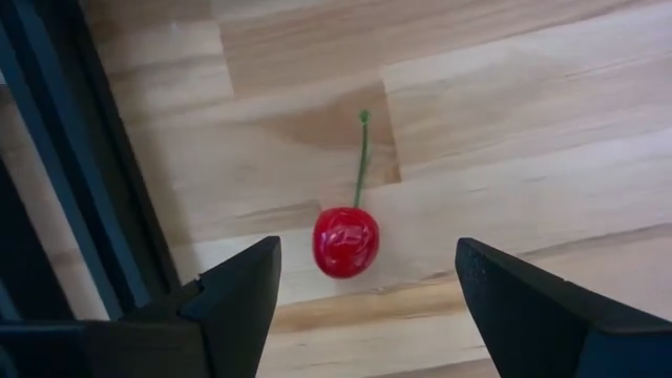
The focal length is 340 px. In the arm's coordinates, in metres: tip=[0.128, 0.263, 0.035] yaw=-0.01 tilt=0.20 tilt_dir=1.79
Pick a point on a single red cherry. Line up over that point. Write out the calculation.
Single red cherry: pixel (347, 242)
Going straight down, the gripper lands at: (369, 241)
Offset right in the image ~ -0.008 m
Offset up in the image ~ 0.000 m
Image right, in the arm's axes = (cos(yaw), sin(yaw)) = (cos(-0.01), sin(-0.01)) = (1.000, -0.010)
Image up, in the arm's axes = (-sin(yaw), cos(yaw)) = (0.010, 1.000)
Move = offset right * image right + offset up * image up = -0.008 * (1.000, -0.010) + 0.000 * (0.010, 1.000) = (-0.008, 0.000) m
Goal = tip + move = (0.128, 0.263) + (-0.008, 0.000) = (0.120, 0.263) m
Length of the move = sqrt((-0.008)**2 + 0.000**2) = 0.008 m
Lined up before moving (within 0.02 m)? 0.008 < 0.02, so yes
